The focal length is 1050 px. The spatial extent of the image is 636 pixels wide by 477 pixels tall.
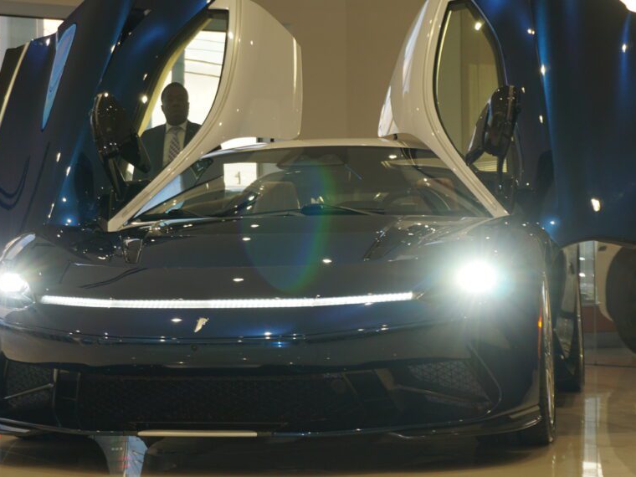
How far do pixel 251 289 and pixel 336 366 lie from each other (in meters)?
0.33

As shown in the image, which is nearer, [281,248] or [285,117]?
[281,248]

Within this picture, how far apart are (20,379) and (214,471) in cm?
62

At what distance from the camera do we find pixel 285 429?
279 centimetres

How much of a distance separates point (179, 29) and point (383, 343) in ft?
7.02

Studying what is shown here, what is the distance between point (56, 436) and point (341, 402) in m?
1.31

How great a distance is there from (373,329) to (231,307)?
0.39 metres

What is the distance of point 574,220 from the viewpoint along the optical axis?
3.84 m

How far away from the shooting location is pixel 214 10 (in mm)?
4468

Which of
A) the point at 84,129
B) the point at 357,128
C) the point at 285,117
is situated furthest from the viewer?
the point at 357,128

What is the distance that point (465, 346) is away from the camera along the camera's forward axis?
109 inches

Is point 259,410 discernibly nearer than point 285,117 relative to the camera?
Yes

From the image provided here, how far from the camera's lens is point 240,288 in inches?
112

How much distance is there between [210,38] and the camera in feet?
30.2

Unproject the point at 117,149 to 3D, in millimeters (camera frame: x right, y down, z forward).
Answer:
(-742, -330, 3860)

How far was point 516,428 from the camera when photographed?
2.91m

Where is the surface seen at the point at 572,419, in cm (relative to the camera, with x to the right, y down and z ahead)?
(102, 73, 422)

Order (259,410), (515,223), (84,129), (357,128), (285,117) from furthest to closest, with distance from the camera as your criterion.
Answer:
(357,128) > (285,117) > (84,129) > (515,223) > (259,410)

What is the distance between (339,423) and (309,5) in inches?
279

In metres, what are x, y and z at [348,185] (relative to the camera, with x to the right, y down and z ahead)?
(0.12, -0.20, 3.95)

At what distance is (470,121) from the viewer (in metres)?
9.24

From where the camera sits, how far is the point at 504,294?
291cm

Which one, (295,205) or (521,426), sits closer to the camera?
(521,426)
